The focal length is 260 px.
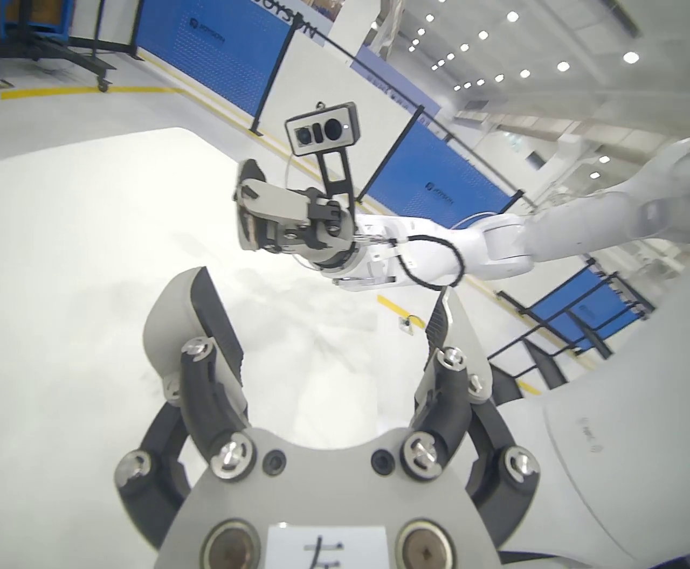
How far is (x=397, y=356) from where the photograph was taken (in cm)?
174.9

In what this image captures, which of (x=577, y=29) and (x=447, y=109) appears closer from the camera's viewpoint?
(x=577, y=29)

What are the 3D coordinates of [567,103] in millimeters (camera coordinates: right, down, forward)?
(4172, -3273, 4232)

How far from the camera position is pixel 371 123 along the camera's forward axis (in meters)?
2.63

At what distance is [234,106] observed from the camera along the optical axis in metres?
2.62

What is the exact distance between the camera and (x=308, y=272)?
503mm

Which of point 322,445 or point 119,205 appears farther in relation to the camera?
point 119,205

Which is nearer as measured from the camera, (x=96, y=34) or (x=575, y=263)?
(x=96, y=34)

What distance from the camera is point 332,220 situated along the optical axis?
20.4 cm

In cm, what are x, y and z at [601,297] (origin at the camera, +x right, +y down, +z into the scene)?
(382.9, 16.8, 347.6)

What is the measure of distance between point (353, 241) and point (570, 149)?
235.46 inches

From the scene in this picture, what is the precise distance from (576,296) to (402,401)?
388.1 cm

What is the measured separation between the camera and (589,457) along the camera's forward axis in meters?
0.25

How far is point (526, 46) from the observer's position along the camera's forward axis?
3.71m

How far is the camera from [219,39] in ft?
7.40

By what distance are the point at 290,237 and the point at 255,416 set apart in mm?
192

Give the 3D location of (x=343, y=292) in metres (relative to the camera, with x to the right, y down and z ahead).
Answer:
(0.015, 0.014, 0.531)

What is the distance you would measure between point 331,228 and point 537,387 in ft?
11.15

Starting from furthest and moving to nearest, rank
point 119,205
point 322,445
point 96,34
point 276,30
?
1. point 276,30
2. point 96,34
3. point 119,205
4. point 322,445

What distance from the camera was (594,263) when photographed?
3314 millimetres

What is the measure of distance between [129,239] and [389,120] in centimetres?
292.4

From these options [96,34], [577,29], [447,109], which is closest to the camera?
[96,34]

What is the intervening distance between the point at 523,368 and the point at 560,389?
2886 millimetres
